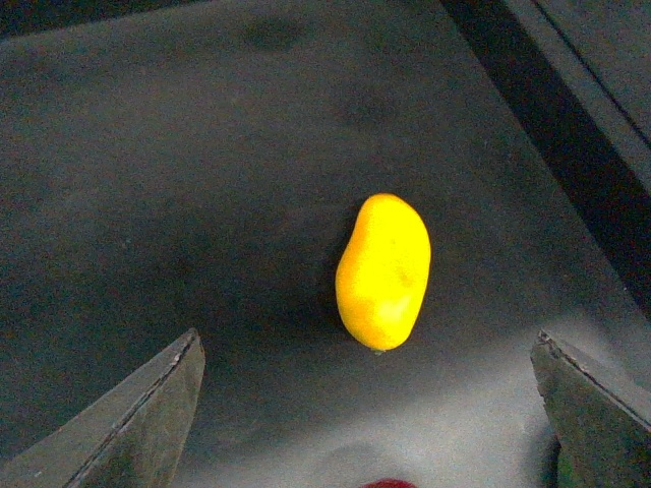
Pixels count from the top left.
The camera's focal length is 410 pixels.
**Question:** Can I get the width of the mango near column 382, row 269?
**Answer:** 6.3 centimetres.

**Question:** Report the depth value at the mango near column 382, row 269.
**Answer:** 26.8 centimetres.

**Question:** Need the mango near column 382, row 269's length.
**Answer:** 10.7 centimetres.

